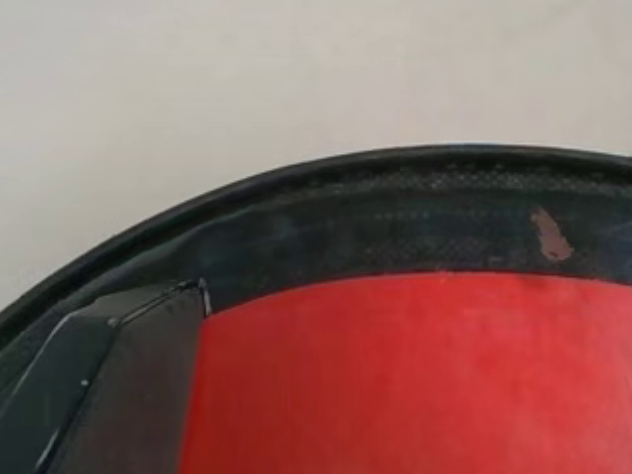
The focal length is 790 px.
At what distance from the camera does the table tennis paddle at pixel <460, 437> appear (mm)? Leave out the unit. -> 99
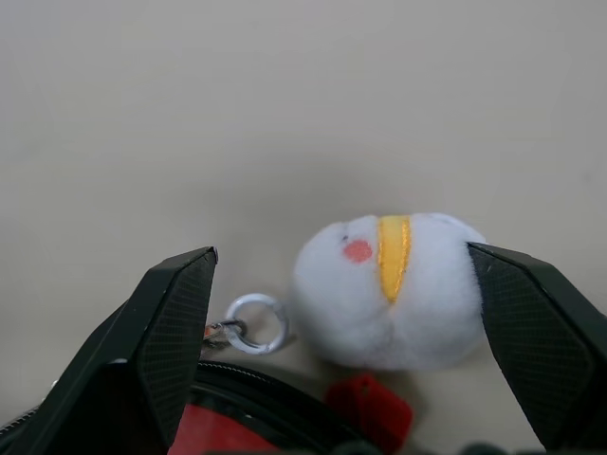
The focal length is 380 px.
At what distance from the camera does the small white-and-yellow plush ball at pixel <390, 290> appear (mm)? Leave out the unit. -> 94
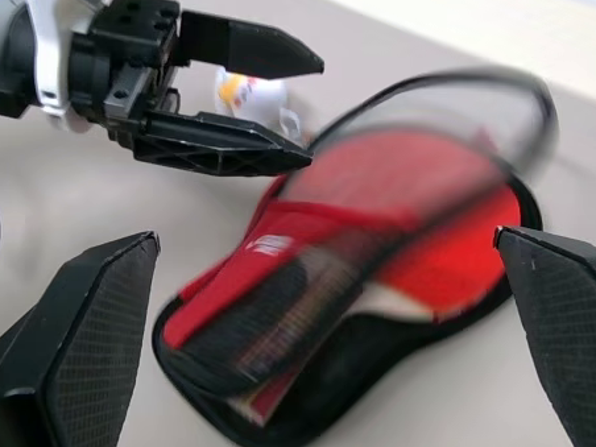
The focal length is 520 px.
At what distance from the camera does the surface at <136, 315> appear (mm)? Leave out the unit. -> 91
